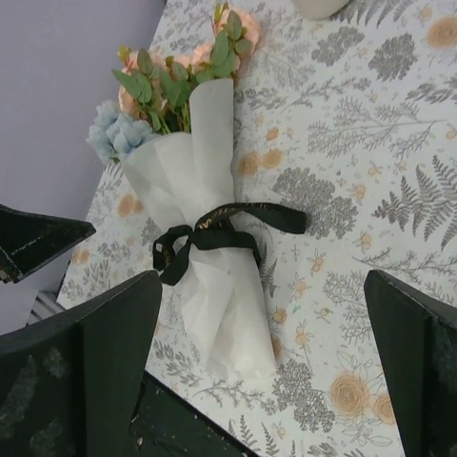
* **TCP to the white paper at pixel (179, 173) along tool axis:** 304 mm.
* **the white paper lateral side relative to the gripper:** Left.
* **tool tip to the black ribbon along axis:** 216 mm.
* **the black ribbon left/right of gripper:** Left.
